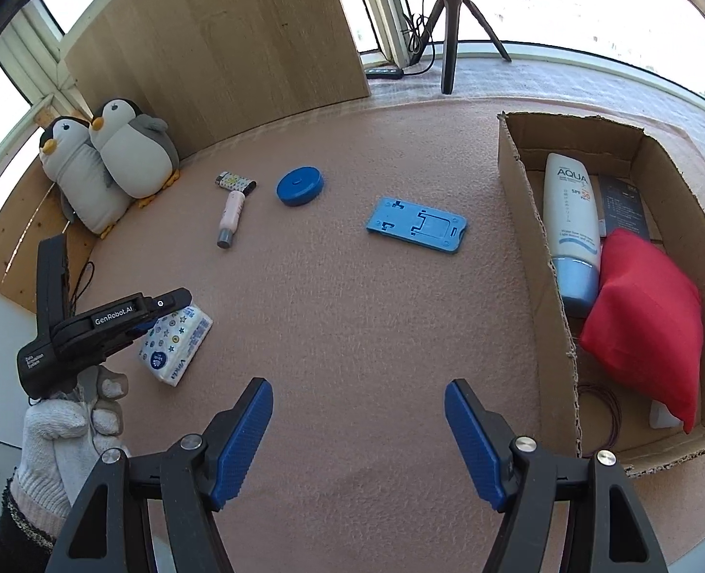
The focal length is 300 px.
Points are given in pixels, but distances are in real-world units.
Query: Distance, point (303,406) to point (167,341)?
Result: 5.4in
Query: distance between point (349,58) and point (446,279)?
Result: 13.6in
Query: Is point (349,58) less than 19in from the camera? Return a boolean.
Result: true
